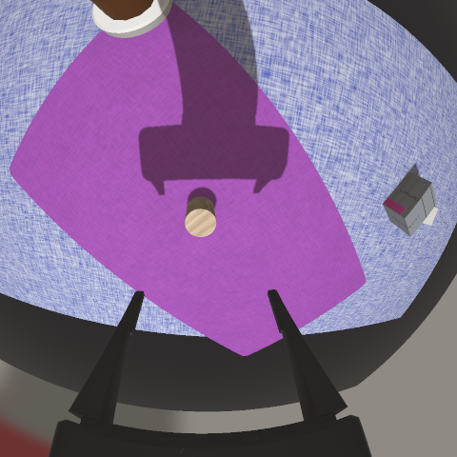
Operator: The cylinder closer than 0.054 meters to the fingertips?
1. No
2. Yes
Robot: 1.
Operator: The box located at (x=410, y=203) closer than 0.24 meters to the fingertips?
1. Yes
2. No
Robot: 2.
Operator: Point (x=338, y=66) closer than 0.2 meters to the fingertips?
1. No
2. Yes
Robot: 1.
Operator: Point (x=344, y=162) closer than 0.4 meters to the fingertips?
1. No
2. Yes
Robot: 2.
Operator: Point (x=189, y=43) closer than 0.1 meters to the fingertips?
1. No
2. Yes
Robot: 1.
